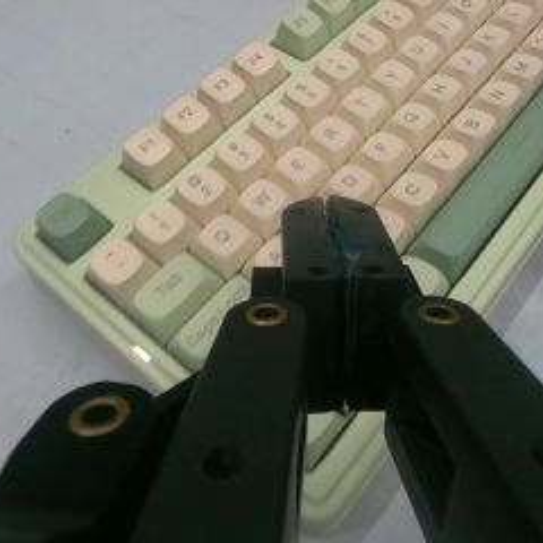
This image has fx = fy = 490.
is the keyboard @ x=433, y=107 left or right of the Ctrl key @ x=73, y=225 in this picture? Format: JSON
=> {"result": "right"}
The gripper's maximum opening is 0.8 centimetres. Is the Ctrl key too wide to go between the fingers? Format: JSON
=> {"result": true}
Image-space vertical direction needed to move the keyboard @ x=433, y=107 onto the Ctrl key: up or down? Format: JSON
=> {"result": "down"}
